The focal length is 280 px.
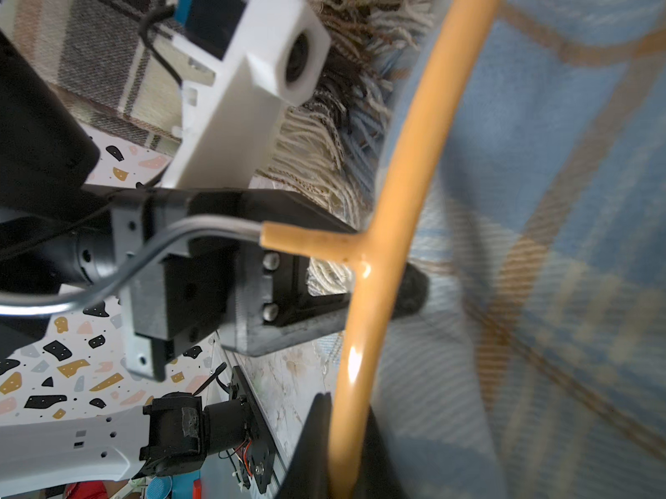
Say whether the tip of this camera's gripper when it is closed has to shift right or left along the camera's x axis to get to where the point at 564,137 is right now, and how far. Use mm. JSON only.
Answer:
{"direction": "right", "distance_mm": 63}

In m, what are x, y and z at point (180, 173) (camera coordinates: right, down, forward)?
(-0.056, -0.026, 0.105)

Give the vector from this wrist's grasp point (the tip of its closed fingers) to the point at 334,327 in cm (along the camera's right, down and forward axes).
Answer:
(-0.3, -1.8, 2.7)

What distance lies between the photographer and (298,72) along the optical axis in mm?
108

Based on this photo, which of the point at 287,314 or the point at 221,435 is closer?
the point at 287,314

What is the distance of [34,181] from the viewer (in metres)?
0.12

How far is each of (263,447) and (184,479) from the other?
1.690ft

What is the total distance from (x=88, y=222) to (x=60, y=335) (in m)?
0.64

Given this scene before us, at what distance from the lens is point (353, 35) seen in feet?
0.75

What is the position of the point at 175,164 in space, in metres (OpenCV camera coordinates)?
(-0.058, -0.029, 0.106)

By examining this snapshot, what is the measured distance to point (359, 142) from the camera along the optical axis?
0.743ft

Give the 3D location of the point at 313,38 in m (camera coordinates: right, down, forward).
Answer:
(-0.007, -0.077, 0.108)

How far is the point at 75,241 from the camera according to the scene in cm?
14.0

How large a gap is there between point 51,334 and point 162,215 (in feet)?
2.30

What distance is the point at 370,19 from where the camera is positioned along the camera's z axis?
22.0 centimetres

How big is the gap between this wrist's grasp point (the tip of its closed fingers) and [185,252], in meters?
0.07

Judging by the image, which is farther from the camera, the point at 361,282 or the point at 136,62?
the point at 136,62

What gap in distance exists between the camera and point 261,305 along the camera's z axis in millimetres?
120

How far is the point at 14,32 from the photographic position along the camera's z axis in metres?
0.23

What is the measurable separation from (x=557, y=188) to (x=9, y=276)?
8.73 inches

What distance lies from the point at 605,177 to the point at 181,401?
49.2 centimetres

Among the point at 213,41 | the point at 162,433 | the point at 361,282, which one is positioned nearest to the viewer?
the point at 361,282

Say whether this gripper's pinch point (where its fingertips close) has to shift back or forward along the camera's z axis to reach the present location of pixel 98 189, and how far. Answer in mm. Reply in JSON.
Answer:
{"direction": "forward", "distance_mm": 44}

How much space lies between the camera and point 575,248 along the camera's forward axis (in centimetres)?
7.8

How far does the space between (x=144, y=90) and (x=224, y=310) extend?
24.5 centimetres

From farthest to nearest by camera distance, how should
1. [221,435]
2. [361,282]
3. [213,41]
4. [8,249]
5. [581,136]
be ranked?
[221,435] → [8,249] → [213,41] → [581,136] → [361,282]

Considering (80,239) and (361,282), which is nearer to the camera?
(361,282)
